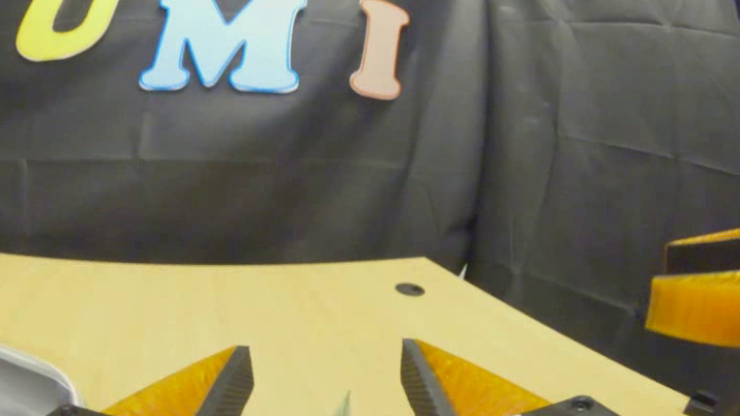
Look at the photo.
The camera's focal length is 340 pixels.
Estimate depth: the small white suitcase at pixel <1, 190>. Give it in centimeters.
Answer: small white suitcase not found
Find the distance between the wooden table at pixel <283, 314> and the point at <102, 20>. Give it in centimeters.
Answer: 93.9 cm
What's the camera depth reading for the point at <325, 360>? Give it in centimeters.
Answer: 41.1 cm
Find the distance between the point at <126, 112> and the camera. Give it in centimeters.
Answer: 62.2 cm
